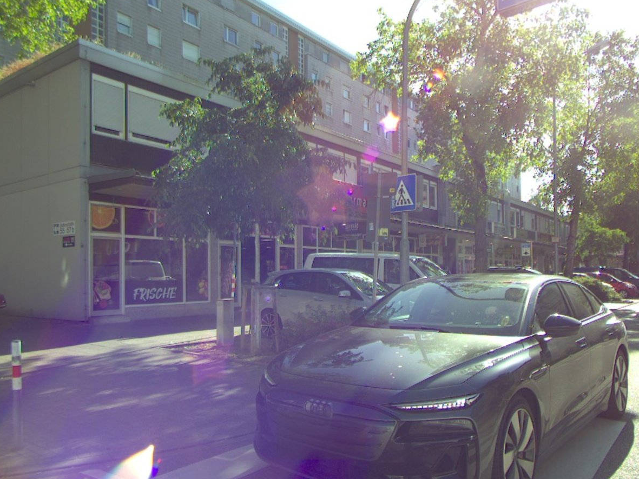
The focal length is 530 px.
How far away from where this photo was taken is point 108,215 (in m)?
14.4

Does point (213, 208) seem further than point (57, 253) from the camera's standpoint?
No

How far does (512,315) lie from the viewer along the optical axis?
443 centimetres

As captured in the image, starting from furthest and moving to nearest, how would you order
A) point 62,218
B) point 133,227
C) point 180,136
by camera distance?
point 133,227 → point 62,218 → point 180,136

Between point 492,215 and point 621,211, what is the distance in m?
16.4

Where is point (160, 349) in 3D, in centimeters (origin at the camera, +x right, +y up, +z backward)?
(-292, -194, -957)

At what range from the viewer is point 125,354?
8770 millimetres

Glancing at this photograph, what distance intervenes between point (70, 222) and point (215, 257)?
4.98 metres

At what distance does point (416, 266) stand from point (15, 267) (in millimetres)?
11658

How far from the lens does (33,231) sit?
1485 centimetres

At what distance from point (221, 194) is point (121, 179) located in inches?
190

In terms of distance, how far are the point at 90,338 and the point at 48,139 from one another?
6661 millimetres

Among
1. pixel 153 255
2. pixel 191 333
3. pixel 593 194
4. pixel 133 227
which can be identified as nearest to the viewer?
pixel 191 333

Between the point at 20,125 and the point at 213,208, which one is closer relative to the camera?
the point at 213,208

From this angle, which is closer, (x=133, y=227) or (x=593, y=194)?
(x=133, y=227)

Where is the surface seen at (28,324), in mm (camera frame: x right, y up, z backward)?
(-7242, -2037, -12818)

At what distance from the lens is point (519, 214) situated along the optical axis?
50835 millimetres

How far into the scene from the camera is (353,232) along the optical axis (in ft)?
73.6

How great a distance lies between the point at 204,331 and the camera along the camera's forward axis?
1190cm

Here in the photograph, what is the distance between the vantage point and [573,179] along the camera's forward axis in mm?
28457

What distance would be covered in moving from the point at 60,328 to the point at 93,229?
2.94m

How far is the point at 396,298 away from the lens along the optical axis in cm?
525

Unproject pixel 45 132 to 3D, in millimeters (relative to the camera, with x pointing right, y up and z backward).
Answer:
(-7688, 2866, -14666)
